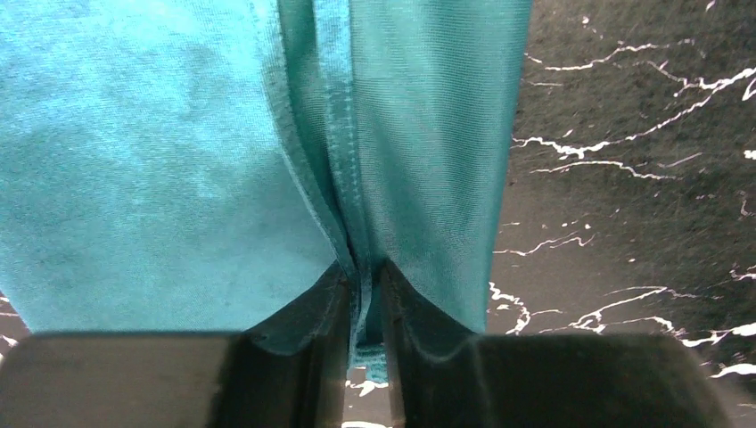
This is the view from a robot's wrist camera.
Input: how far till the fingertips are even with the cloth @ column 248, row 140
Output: About 1 centimeter.
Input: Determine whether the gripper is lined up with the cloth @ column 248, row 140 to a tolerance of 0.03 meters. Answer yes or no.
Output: No.
